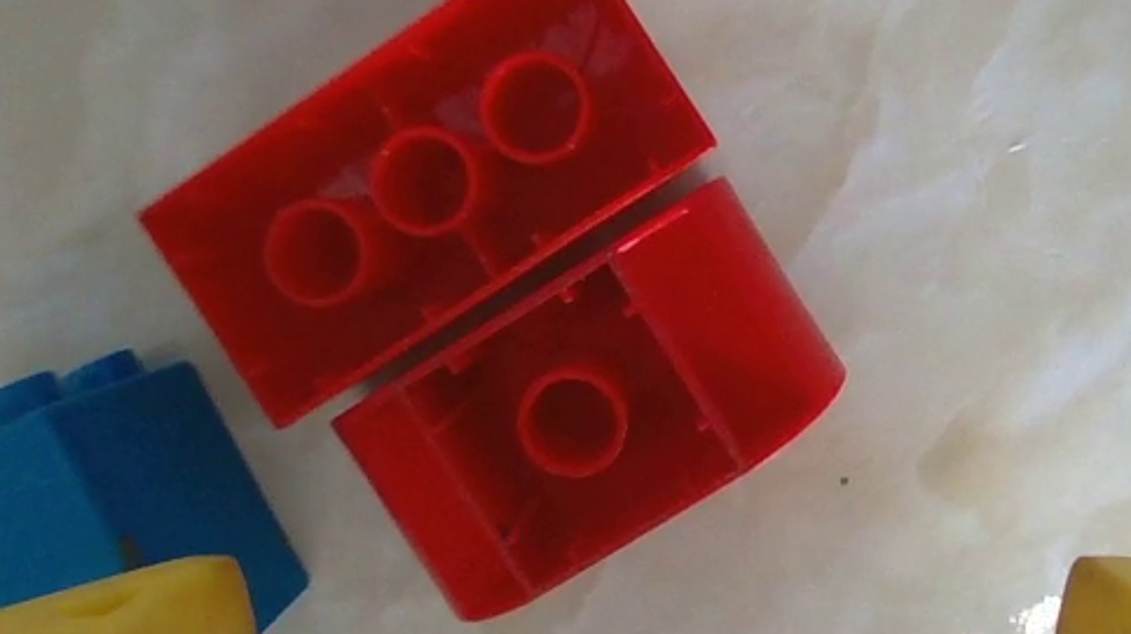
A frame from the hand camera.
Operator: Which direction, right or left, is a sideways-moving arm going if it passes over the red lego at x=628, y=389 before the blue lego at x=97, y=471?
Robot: left
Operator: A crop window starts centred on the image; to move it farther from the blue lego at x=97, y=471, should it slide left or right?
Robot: right
